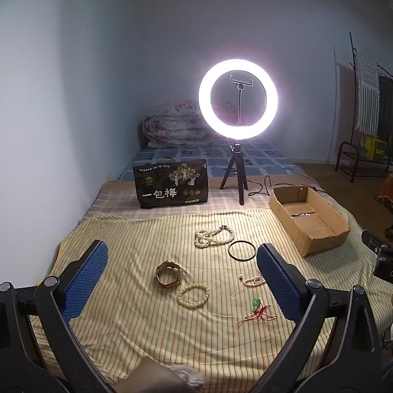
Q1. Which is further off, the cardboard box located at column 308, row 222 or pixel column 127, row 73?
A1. pixel column 127, row 73

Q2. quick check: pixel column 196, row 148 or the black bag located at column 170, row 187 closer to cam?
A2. black bag located at column 170, row 187

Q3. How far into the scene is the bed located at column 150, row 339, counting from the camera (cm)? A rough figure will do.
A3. 25

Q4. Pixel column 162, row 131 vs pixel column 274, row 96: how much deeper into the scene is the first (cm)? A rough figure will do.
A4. 76

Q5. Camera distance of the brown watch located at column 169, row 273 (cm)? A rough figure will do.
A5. 38

